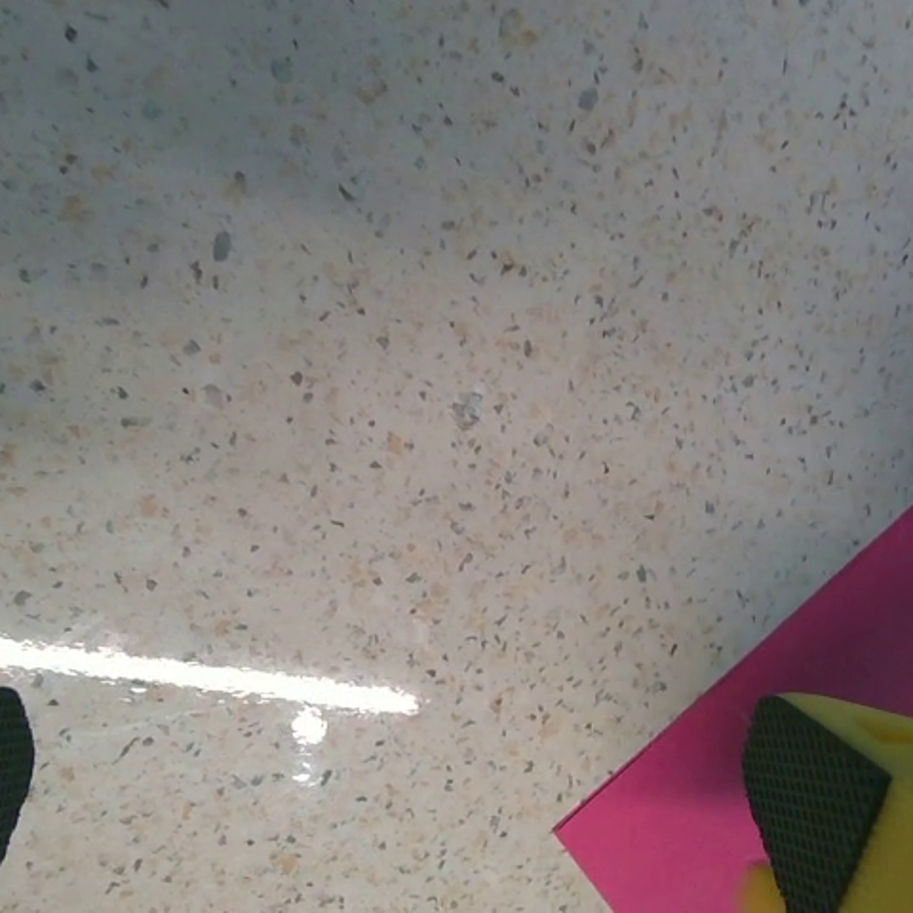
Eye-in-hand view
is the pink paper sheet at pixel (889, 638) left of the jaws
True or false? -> false
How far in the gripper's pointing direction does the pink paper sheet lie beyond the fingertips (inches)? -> Approximately 4.9 in.
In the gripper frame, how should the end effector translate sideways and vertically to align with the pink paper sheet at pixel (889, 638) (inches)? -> 6.6 in right / 3.6 in down.
